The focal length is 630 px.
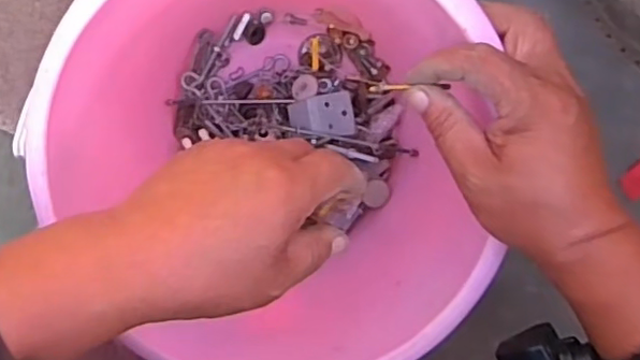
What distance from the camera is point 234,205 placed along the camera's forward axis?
28.6 centimetres

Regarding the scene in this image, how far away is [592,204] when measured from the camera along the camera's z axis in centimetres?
33.6

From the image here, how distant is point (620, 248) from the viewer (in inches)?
13.23

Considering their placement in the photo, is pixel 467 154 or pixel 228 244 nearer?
pixel 228 244

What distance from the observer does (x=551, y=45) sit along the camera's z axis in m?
0.355

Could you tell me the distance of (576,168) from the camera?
332 mm

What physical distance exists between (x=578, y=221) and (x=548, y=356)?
7.2 cm

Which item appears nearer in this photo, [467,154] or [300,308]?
[467,154]

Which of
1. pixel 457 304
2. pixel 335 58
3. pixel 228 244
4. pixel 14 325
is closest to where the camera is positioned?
pixel 14 325

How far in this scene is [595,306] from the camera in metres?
0.335

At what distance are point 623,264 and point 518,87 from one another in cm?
10.1

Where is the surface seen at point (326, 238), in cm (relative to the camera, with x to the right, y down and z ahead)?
(0.3, 3.1, 34.6)

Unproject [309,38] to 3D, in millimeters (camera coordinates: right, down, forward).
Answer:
(-10, -132, 587)

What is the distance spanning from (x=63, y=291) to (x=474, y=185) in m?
0.212

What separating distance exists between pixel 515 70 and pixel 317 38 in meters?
0.275

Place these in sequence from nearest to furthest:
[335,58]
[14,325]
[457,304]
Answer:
[14,325] < [457,304] < [335,58]

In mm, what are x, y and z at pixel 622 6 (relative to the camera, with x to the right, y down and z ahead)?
(207, -120, 457)

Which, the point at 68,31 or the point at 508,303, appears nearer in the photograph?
the point at 68,31

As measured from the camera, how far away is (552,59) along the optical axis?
0.352 metres

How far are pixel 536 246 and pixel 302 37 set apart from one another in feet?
1.057

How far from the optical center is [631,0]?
1.465 ft

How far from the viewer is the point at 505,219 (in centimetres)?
34.5

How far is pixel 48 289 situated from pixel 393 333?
231 mm
